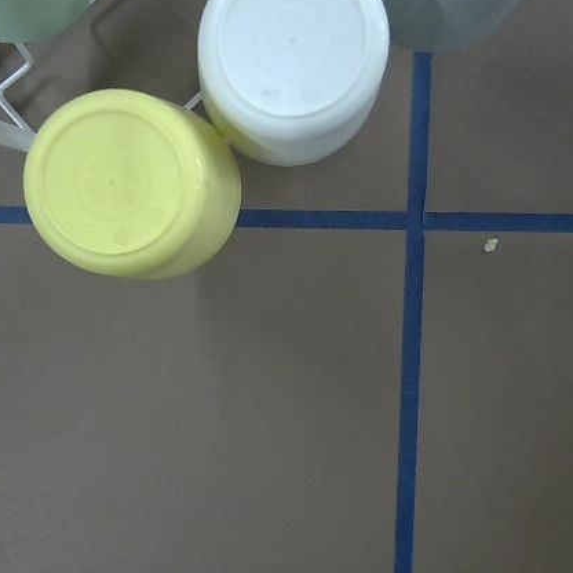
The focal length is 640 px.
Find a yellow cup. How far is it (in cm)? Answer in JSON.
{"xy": [134, 178], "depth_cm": 19.5}
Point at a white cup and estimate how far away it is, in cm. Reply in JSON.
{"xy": [292, 47], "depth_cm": 19.1}
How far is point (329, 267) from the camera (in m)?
0.347
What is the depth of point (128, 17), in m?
0.347
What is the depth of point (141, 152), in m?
0.194
